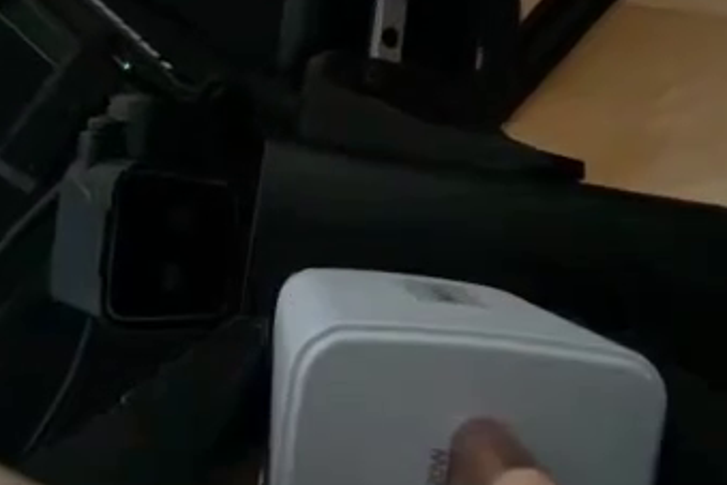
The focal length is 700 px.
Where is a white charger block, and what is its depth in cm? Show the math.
Position in the image: (412, 355)
Edges: (272, 426), (657, 451)
Size in the image = sqrt((657 - 272)**2 + (451 - 426)**2) = 386 px
True size ~ 3.9 cm
Depth = focal length * true size / size in the image = 700 * 3.9 / 386 = 7.1 cm
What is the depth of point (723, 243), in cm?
11.7
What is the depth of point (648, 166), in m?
0.371
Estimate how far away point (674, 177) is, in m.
0.351
